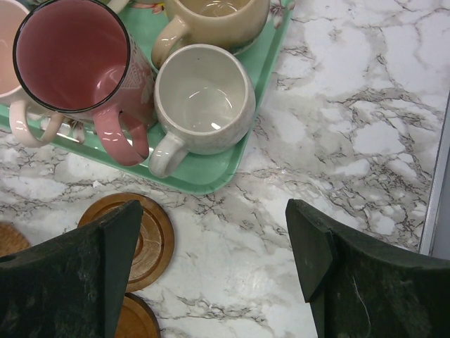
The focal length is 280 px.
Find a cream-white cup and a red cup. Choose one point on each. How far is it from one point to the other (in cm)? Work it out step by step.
Cream-white cup: at (205, 102), depth ≈ 30.8 cm
Red cup: at (80, 65), depth ≈ 26.0 cm
Offset across the image ≈ 11.8 cm
Depth offset = 30.8 - 26.0 = 4.8 cm
Straight-line distance = √(offset across the image² + depth offset²) = √(11.8² + 4.8²) = 12.7 cm
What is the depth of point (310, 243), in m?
0.11
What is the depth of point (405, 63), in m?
0.32
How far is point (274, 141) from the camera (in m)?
0.32
